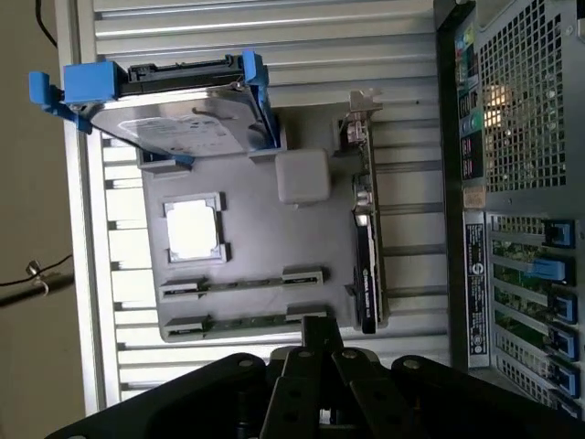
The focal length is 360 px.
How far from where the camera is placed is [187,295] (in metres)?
0.314

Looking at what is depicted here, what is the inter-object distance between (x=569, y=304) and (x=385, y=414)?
0.174 m

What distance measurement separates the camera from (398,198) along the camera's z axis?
0.337 metres

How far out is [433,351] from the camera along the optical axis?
34.0 cm

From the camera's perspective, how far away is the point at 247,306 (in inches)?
13.19

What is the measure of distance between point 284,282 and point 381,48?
0.234 metres

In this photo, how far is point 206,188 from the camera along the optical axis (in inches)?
13.12

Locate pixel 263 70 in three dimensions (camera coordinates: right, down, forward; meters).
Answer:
(-0.014, -0.077, 0.181)

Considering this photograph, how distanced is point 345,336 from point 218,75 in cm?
25.7

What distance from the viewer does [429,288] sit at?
0.338m

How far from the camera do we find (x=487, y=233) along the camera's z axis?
317 millimetres

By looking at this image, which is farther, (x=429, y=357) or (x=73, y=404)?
(x=73, y=404)

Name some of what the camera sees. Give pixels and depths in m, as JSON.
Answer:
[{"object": "grey tray", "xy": [256, 229], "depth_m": 0.333}, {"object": "ram", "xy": [242, 321], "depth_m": 0.332}]

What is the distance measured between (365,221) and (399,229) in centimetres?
9.2

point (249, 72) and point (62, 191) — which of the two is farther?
point (62, 191)

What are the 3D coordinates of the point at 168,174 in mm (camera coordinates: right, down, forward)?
(-114, -46, 334)

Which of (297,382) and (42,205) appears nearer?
(297,382)

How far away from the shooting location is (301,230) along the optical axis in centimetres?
33.1
